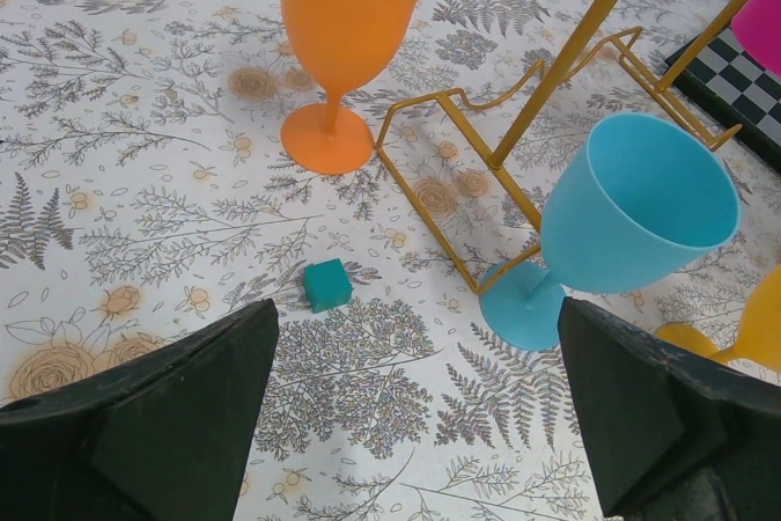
Please find the distance between the small teal cube and the gripper's fingertips. Report lengths in inches. Roughly is fine.

7 inches.

